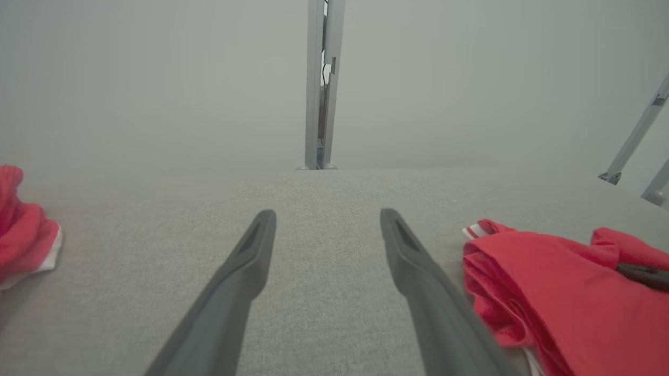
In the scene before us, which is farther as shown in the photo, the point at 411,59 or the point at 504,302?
the point at 411,59

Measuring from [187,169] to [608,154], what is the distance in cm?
128.9

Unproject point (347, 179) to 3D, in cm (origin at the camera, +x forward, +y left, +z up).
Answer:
(38.1, -1.8, 1.2)

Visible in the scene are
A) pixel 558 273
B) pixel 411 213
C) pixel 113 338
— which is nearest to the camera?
pixel 113 338

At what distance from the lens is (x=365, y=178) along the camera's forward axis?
0.385 m

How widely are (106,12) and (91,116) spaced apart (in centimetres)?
21.8

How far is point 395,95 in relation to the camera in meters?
0.657

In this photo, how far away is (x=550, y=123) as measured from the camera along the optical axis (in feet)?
2.483

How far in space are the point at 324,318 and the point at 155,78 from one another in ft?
1.981

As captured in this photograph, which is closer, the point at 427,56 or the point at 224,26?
the point at 224,26

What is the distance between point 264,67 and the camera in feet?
1.869

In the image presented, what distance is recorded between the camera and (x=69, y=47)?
48.4cm

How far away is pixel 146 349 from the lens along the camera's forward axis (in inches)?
6.06

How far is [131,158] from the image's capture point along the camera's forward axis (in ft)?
2.013

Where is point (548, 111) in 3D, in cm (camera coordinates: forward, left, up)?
(73.7, -59.9, 21.4)

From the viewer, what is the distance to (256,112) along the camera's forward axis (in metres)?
0.615

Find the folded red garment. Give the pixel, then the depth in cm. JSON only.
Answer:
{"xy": [551, 294], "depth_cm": 19.8}

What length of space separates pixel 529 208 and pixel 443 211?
0.407 feet
